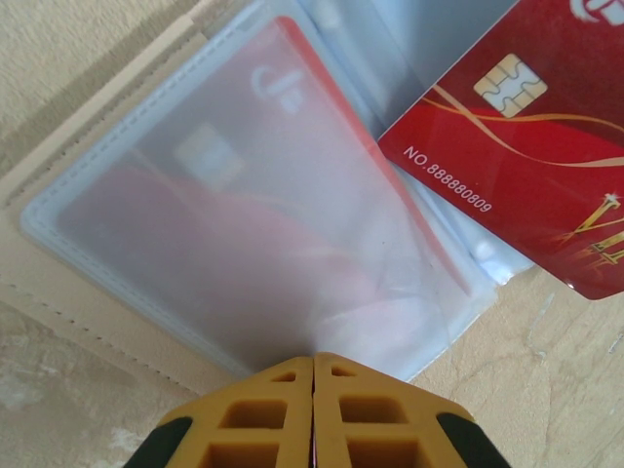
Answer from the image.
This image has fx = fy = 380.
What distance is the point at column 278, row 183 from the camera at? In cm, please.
Around 8 centimetres.
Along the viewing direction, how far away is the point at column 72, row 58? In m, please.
I'd say 0.07 metres.
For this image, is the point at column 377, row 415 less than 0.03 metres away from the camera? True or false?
false
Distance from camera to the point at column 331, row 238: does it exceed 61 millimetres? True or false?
true
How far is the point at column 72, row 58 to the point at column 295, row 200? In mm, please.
About 49 millimetres.
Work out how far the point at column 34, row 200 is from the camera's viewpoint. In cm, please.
Approximately 7 centimetres.
